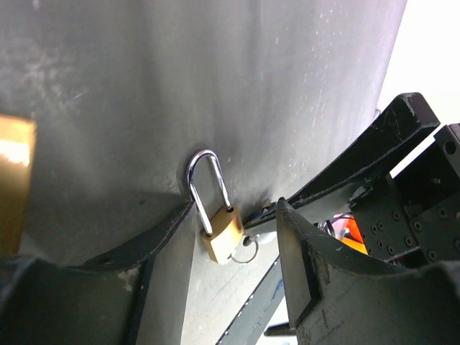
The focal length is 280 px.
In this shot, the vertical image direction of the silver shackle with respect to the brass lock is up.
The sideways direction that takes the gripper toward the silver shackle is left.
